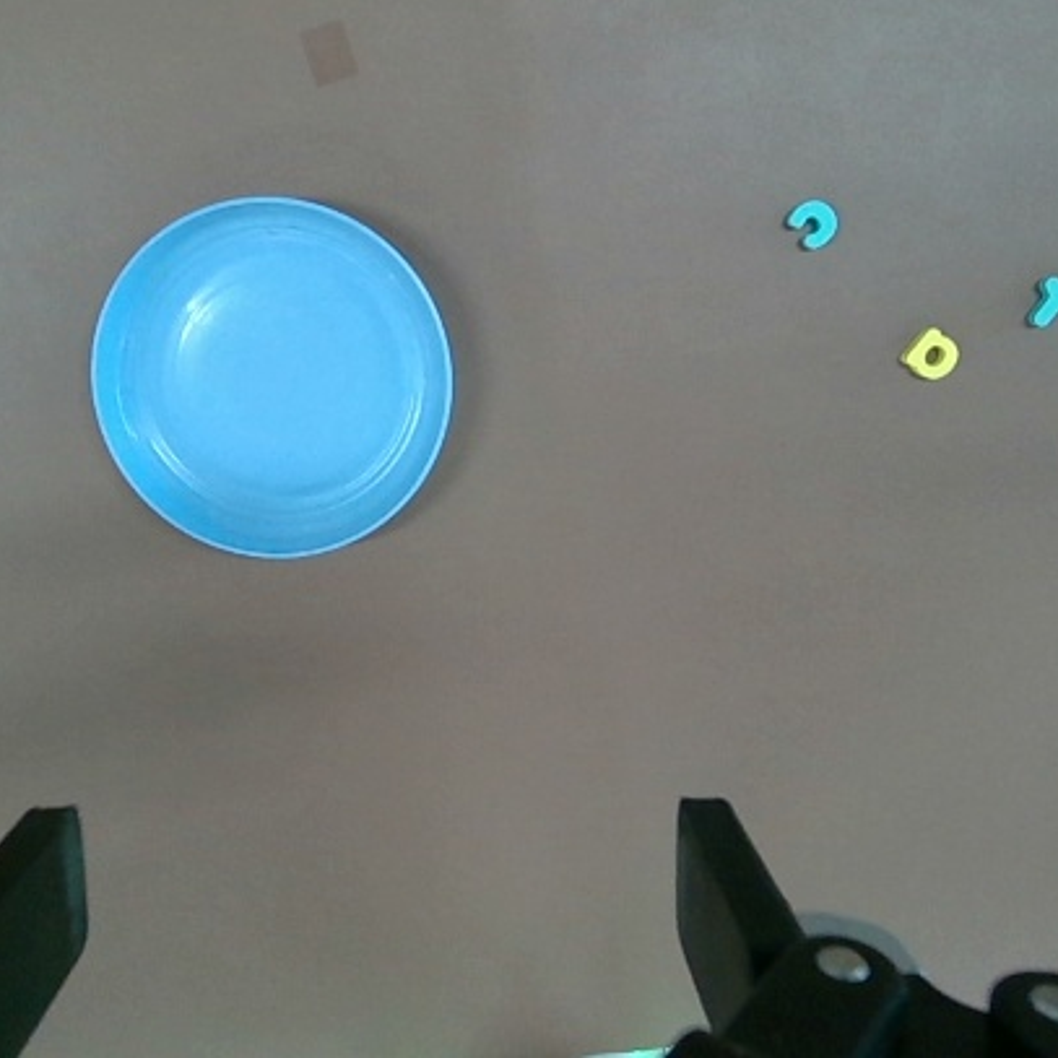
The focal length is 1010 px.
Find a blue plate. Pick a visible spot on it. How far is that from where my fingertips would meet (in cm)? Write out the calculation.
Where the fingertips would meet: at (386, 826), depth: about 16.4 cm
Blue plate: at (271, 370), depth: about 57.0 cm
Ahead = object depth - fingertip depth = 57.0 - 16.4 = 40.6 cm
Right of the fingertips: about -9.0 cm
Down from the fingertips: about -10.5 cm
Total distance = sqrt(ahead^2 + right^2 + down^2) = sqrt(40.6^2 + (-9.0)^2 + (-10.5)^2) = 42.9 cm
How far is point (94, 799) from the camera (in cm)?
62.8
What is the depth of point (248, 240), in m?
0.554
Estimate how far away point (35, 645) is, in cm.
61.0
